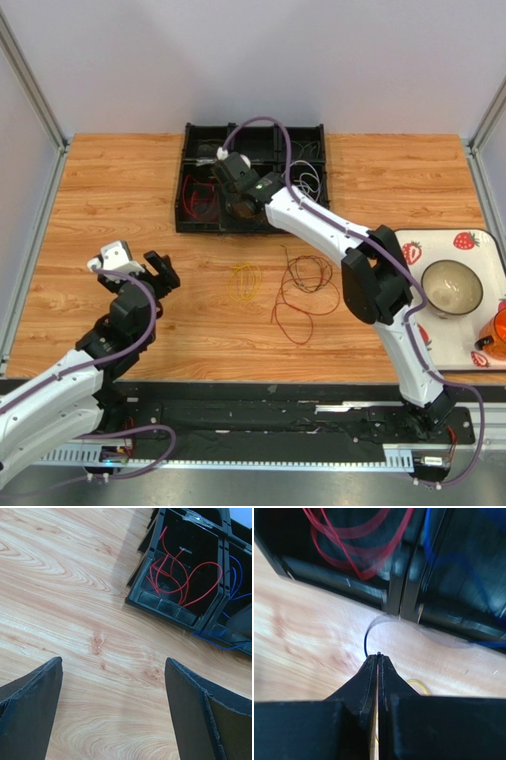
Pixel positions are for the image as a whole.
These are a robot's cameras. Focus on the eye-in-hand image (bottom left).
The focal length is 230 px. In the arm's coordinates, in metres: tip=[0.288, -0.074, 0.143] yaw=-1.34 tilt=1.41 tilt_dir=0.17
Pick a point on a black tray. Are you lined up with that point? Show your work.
Black tray: at (166, 608)
Where the gripper would land if it went straight down: (73, 707)
Error right in the image ≈ 0.109 m
Error up in the image ≈ 0.137 m
Image right, in the arm's axes = (cos(yaw), sin(yaw)) = (cos(-1.34), sin(-1.34)) = (0.229, -0.973)
Image up, in the arm's axes = (-sin(yaw), cos(yaw)) = (0.973, 0.229)
Move = error right · image right + error up · image up = 0.109 · (0.229, -0.973) + 0.137 · (0.973, 0.229) = (0.158, -0.075) m
New position = tip + move = (0.288, -0.074) + (0.158, -0.075) = (0.446, -0.149) m
Distance to move = √(0.158² + (-0.075)²) = 0.175 m
Lined up (within 0.02 m)? 0.175 ≥ 0.02, so no
